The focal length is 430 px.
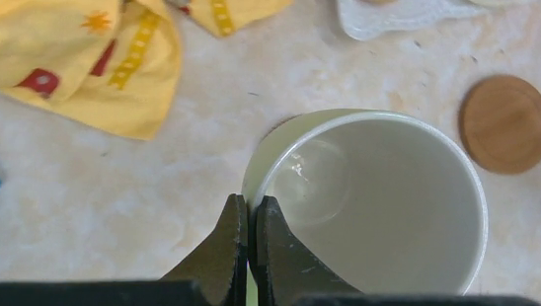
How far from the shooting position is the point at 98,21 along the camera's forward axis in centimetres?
29.3

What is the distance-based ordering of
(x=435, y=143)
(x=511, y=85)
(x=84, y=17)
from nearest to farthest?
(x=435, y=143) < (x=84, y=17) < (x=511, y=85)

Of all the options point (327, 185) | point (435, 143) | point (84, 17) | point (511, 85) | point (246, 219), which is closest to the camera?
point (246, 219)

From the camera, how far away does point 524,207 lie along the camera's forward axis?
0.395 metres

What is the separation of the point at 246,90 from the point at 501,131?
0.232 metres

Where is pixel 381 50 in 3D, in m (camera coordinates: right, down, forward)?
(0.098, -0.090, 0.380)

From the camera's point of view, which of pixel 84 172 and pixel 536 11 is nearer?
pixel 84 172

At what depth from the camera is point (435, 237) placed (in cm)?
16.4

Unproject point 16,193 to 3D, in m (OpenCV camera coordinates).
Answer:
(-0.196, 0.032, 0.319)

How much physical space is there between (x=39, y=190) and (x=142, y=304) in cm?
33.6

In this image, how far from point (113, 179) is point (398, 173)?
9.17 inches

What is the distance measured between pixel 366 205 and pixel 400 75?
20.8cm

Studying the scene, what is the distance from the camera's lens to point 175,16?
34.9 cm

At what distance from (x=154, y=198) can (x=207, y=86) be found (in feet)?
0.332

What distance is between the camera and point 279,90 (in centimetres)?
36.1

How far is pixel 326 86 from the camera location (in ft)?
1.209

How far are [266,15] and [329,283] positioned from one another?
0.964ft

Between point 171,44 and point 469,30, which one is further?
point 469,30

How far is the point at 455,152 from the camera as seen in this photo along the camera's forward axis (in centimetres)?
14.3

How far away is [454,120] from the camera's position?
388 mm

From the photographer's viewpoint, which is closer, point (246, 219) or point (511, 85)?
point (246, 219)

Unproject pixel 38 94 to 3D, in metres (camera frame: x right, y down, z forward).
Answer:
(-0.175, -0.044, 0.313)

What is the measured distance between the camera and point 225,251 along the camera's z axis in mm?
94
